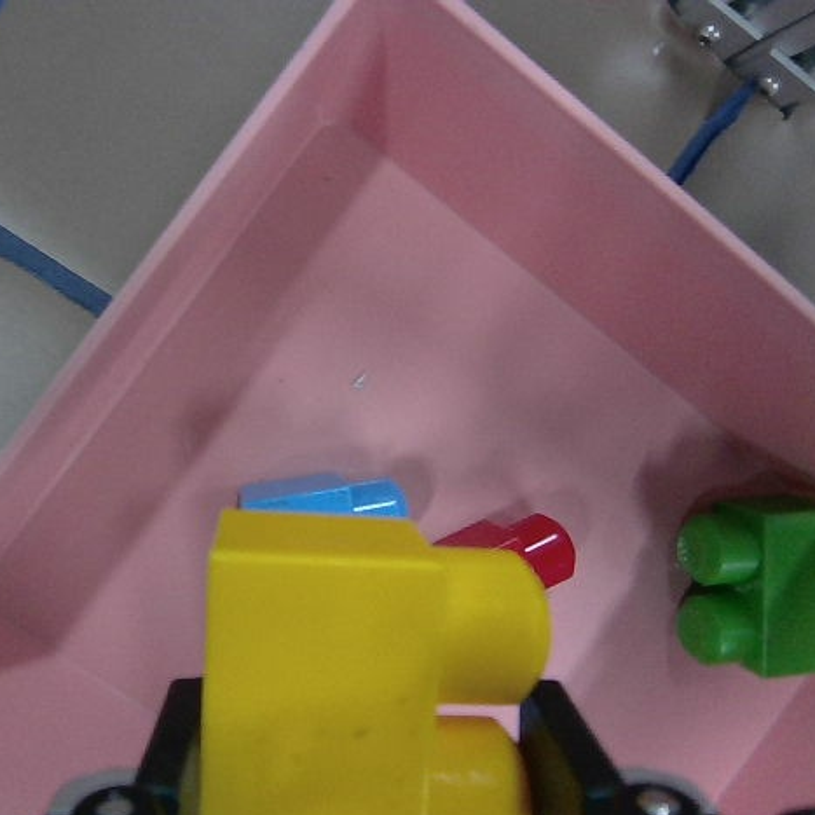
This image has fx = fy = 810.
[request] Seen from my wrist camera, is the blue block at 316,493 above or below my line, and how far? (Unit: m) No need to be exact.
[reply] up: 0.02 m
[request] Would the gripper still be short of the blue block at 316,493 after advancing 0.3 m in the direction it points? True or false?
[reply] false
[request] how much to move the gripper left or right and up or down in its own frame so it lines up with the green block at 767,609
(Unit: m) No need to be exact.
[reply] right: 0.16 m / down: 0.03 m
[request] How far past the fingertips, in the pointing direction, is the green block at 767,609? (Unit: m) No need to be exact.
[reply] 0.14 m
